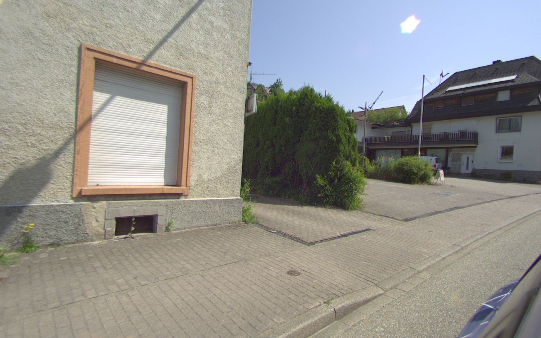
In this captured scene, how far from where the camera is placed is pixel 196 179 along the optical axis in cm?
557

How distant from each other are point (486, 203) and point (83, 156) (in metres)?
13.2

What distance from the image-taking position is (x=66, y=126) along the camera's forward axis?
4.11 meters

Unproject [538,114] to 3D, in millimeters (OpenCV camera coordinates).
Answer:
(24418, -4420, 25186)

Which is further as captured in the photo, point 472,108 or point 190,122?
point 472,108

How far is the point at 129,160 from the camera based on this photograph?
4.89m

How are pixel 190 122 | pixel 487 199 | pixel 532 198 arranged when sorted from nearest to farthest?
pixel 190 122 → pixel 487 199 → pixel 532 198

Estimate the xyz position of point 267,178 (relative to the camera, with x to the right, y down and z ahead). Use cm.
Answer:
(3, 45, 1035)

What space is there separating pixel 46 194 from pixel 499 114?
1396 inches

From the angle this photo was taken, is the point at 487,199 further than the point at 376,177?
No

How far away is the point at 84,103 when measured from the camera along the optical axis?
13.9 ft

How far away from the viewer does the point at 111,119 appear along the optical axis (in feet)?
15.4

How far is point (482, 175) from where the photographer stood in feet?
90.7

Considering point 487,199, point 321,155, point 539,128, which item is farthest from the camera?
point 539,128

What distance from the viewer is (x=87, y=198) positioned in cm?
432

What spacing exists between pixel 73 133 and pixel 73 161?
40 centimetres

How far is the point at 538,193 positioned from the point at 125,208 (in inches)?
826

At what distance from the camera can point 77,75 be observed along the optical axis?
4193mm

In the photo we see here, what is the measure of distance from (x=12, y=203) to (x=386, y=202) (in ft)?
31.6

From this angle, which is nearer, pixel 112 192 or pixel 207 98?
pixel 112 192

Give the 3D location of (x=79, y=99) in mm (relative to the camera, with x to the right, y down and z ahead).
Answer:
(-2820, -962, 4207)

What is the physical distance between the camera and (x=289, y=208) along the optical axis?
7.83 meters

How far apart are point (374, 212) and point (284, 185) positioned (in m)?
3.38
